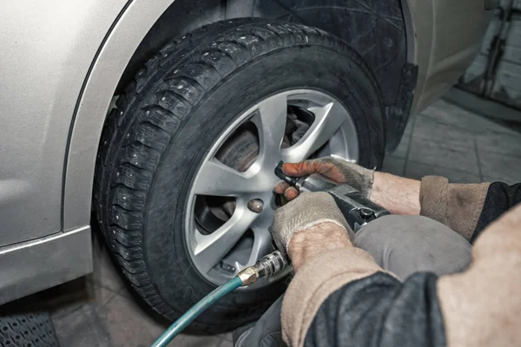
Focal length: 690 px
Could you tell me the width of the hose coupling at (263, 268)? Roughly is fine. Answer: Approximately 3 centimeters.
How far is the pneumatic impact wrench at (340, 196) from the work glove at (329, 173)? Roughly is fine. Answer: Approximately 13 centimeters.
